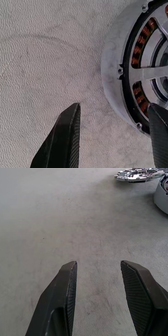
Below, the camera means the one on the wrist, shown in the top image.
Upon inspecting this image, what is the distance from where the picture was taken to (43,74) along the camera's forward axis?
127 mm

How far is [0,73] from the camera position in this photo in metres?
0.12

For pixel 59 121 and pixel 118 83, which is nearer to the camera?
pixel 59 121

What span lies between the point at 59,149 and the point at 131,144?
0.337ft

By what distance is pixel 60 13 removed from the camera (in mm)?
122

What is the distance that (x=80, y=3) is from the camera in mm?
124

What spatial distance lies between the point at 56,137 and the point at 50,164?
0.037ft

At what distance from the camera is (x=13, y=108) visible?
0.12m

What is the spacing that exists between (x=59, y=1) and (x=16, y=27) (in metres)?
0.03

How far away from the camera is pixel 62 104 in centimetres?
13.5

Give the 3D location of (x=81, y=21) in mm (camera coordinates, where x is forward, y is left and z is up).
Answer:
(127, 2, 39)

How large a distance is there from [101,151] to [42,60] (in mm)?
78

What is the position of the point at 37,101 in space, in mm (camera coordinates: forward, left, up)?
(129, 29, -11)

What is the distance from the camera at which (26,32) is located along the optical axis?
12.0 centimetres

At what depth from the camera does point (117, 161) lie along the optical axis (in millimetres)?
157

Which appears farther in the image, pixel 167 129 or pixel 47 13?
pixel 47 13

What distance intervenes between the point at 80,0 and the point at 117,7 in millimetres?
25

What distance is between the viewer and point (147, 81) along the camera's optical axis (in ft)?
0.39

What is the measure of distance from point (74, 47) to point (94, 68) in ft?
0.07

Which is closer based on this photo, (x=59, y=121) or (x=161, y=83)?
(x=59, y=121)

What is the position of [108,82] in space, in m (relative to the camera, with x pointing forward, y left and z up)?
(0.127, -0.015, 0.001)
